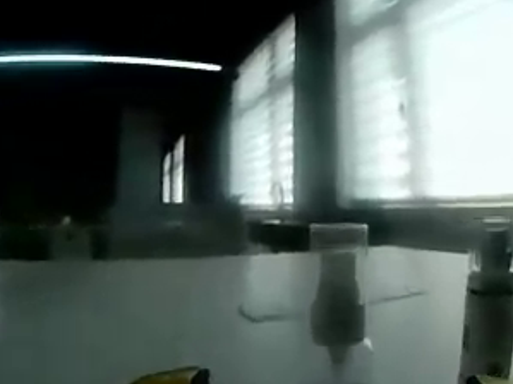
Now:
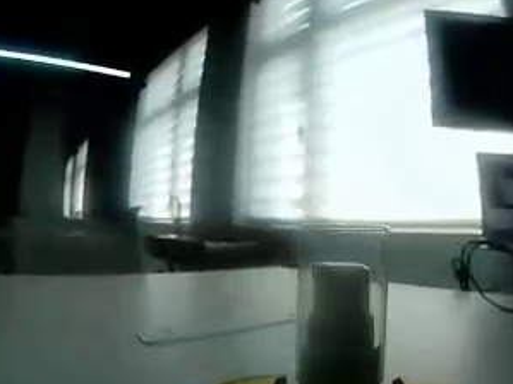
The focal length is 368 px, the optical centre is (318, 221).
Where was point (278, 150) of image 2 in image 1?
[379, 129]
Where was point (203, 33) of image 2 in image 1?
[290, 20]
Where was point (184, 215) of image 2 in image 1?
[287, 200]
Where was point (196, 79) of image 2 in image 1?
[289, 65]
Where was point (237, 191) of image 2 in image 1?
[340, 173]
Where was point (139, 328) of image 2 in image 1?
[242, 305]
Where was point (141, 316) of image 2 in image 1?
[243, 294]
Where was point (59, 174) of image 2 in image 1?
[156, 169]
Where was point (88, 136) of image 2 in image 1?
[184, 131]
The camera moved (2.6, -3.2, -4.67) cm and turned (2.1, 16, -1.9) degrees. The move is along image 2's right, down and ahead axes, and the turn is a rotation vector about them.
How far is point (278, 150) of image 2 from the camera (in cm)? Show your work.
Match in image 1: (379, 129)
Lens distortion: small
Without the rotation = (379, 129) rotated by (-2.1, -16, 1.9) degrees = (278, 144)
Parallax in y = 144 - 150 = -6 px, too small to triangulate
Depth ~ 209.9 cm
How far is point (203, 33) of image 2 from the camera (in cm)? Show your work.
Match in image 1: (290, 20)
Lens distortion: too large to triangulate
Depth ~ 288.6 cm
